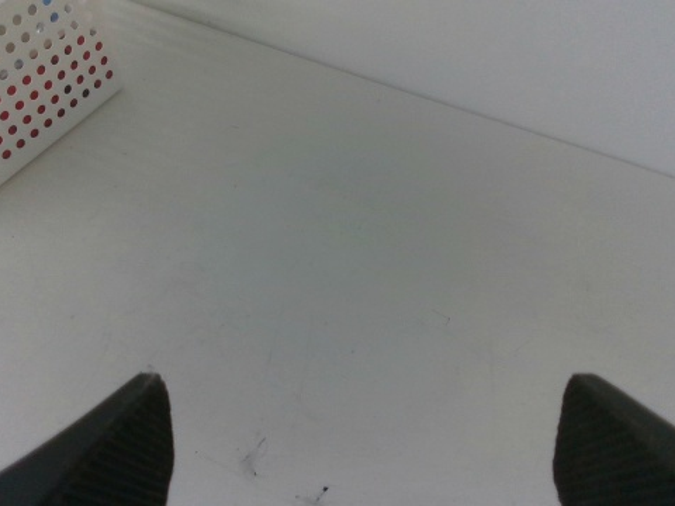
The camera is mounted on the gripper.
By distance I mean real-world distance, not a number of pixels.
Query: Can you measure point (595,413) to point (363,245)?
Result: 405 mm
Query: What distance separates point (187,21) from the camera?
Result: 694 mm
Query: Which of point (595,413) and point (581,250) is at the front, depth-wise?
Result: point (595,413)
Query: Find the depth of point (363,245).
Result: 506 mm
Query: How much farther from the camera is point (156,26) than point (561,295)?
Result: 213 mm
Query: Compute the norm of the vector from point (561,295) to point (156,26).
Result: 506 mm
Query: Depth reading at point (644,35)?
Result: 470 mm
